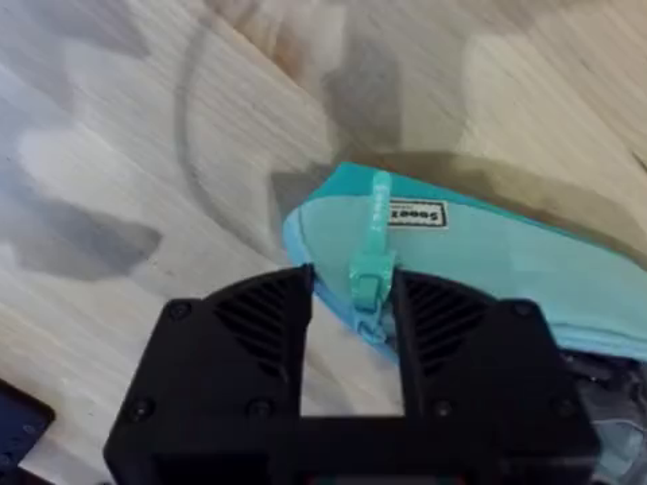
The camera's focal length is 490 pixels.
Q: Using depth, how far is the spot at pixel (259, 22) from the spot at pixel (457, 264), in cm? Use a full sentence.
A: Taking depth into account, the spot at pixel (259, 22) and the spot at pixel (457, 264) are 14.9 centimeters apart.
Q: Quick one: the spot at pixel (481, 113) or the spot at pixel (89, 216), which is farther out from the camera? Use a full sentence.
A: For the spot at pixel (89, 216) versus the spot at pixel (481, 113), the deeper object is the spot at pixel (89, 216).
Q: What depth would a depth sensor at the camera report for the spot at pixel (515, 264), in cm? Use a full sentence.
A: As far as I can tell, the spot at pixel (515, 264) is 21.1 centimeters from the camera.
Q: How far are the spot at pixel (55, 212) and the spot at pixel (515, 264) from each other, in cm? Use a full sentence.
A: The actual distance between the spot at pixel (55, 212) and the spot at pixel (515, 264) is close to 25.0 centimeters.
